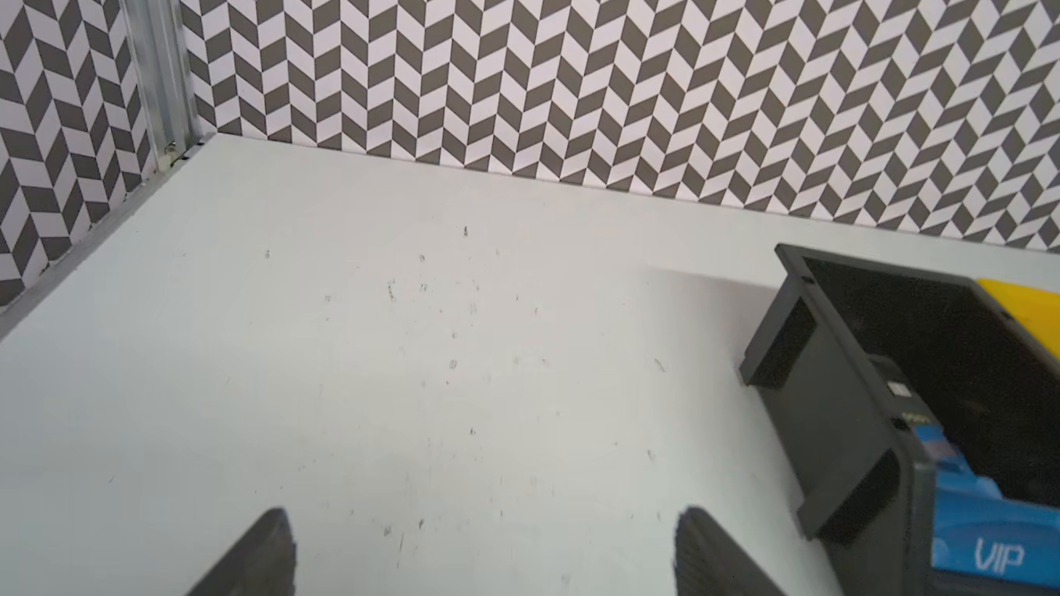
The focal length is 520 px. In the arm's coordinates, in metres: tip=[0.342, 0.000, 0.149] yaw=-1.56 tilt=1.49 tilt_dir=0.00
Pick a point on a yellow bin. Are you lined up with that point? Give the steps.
Yellow bin: pixel (1054, 316)
Going straight down, the gripper lands: below the image
Error right in the image: about 0.359 m
Error up in the image: about 0.179 m
Image right, in the arm's axes = (cos(yaw), sin(yaw)) = (cos(-1.56), sin(-1.56)) = (0.011, -1.000)
Image up, in the arm's axes = (-sin(yaw), cos(yaw)) = (1.000, 0.011)
Move = error right * image right + error up * image up = 0.359 * (0.011, -1.000) + 0.179 * (1.000, 0.011) = (0.183, -0.357) m
Target = tip + move = (0.342, 0.000) + (0.183, -0.357) = (0.525, -0.357) m
Distance to move = sqrt(0.183^2 + (-0.357)^2) = 0.401 m
Lined up (within 0.02 m)? 0.401 >= 0.02, so no
